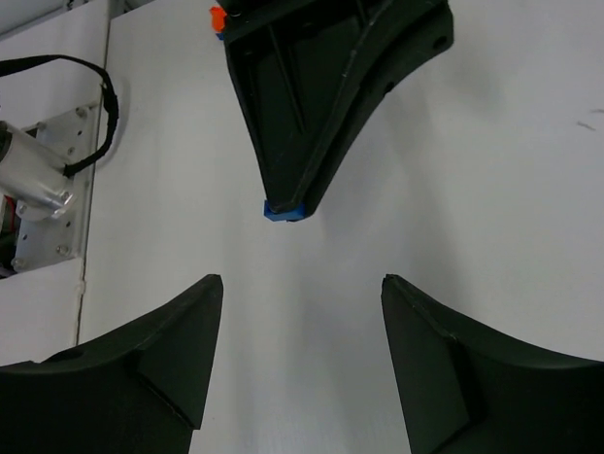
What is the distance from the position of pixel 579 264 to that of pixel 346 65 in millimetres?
212

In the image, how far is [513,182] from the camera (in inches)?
11.15

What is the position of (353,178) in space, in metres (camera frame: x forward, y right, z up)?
(0.327, 0.045, 0.041)

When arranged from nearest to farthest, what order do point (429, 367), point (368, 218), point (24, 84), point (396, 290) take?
point (429, 367)
point (396, 290)
point (368, 218)
point (24, 84)

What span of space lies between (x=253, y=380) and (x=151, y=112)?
321mm

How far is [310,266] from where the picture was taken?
311 mm

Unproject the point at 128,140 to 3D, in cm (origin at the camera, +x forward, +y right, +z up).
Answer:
(43.6, -19.7, 9.8)

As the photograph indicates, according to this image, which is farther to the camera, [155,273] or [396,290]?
[155,273]

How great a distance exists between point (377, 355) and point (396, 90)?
0.755 feet

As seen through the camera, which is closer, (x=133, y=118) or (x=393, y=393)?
(x=393, y=393)

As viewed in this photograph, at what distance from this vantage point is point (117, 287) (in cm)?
36.6

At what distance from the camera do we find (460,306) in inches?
10.41

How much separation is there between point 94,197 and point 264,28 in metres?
0.333

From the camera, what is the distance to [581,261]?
0.250 meters

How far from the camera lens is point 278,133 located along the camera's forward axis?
0.171 meters

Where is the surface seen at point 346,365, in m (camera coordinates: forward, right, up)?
(0.275, 0.032, -0.100)

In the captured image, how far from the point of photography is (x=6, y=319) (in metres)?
0.388

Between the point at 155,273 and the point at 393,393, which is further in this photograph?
the point at 155,273

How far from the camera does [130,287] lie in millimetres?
361

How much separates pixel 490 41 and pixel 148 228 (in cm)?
36.2

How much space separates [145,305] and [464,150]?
0.308 metres

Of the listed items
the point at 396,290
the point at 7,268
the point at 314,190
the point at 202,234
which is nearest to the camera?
the point at 396,290

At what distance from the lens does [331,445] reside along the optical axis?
0.259 meters
